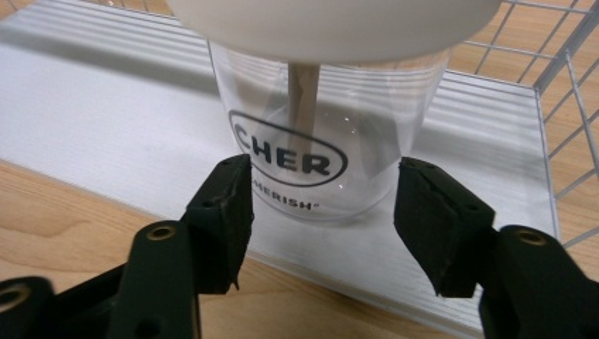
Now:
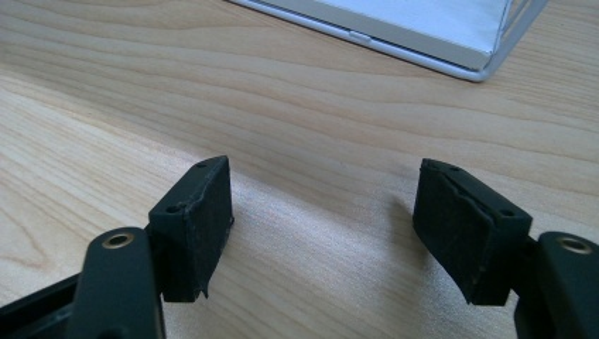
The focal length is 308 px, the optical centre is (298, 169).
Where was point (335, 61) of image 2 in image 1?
out of view
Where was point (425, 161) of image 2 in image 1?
on the gripper
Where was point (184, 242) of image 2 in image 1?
on the gripper
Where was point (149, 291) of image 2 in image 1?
on the gripper
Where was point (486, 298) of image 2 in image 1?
on the gripper
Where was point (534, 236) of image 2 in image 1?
on the gripper
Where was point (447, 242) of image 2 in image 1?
on the gripper
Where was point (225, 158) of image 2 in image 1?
on the gripper
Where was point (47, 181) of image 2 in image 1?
out of view
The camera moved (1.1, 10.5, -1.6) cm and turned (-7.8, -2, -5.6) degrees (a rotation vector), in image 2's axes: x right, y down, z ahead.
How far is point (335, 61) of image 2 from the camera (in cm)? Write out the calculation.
Same point in image 1: out of view, so can't triangulate
Depth ≈ 14.3 cm
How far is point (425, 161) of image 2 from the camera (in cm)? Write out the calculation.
Same point in image 1: it moves with the camera, so can't triangulate
Depth ≈ 8.9 cm
